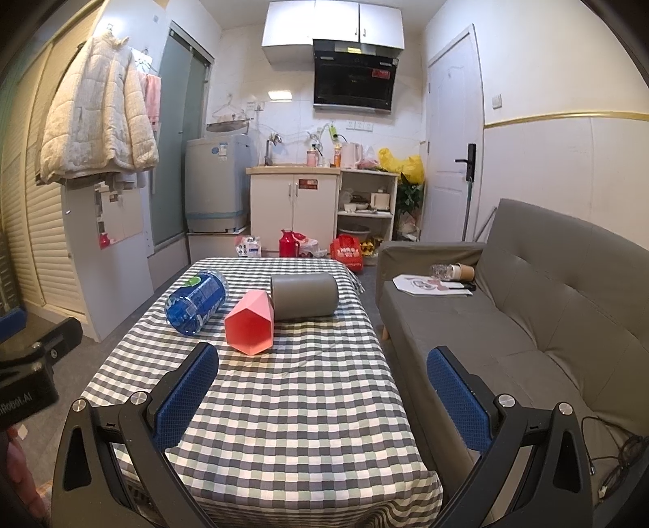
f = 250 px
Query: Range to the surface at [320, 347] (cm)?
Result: The surface at [320, 347] sits about 32.7cm away.
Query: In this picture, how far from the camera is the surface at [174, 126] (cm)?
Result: 146.6cm.
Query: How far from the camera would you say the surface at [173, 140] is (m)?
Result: Looks like 1.511m.
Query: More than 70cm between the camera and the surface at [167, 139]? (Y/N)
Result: Y
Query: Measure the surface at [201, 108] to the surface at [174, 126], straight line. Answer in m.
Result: I get 0.586m.
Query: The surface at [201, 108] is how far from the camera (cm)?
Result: 184.3cm, roughly.
